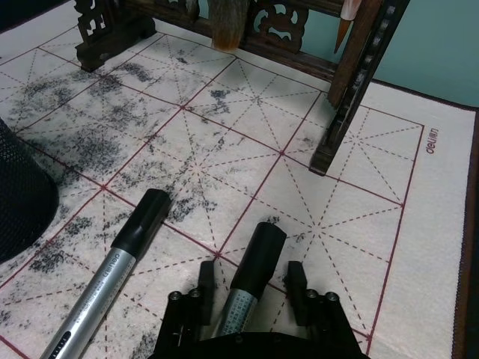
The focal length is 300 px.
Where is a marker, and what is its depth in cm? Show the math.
Pixel: (130, 244)
Endpoints: (96, 271), (121, 286)
Span in pixels = √((121 - 96)² + (286 - 271)²) = 29 px
Actual span ≈ 1.6 cm
Depth = focal length × actual span / span in pixels = 300 × 1.6 / 29 = 16.6 cm
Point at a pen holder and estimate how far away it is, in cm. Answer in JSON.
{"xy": [28, 194], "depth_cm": 17.8}
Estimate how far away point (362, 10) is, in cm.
17.6
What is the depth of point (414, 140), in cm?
25.5
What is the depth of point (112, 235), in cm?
19.4
